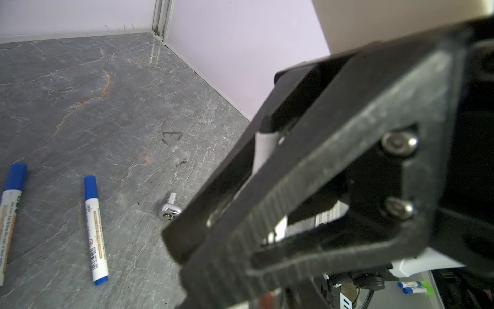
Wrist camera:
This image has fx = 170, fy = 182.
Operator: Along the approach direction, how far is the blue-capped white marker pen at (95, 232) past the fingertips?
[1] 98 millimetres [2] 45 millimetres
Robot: 1
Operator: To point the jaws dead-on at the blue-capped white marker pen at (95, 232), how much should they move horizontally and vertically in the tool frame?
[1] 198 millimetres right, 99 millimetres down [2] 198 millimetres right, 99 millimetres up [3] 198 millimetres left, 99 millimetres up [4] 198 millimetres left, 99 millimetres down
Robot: 4
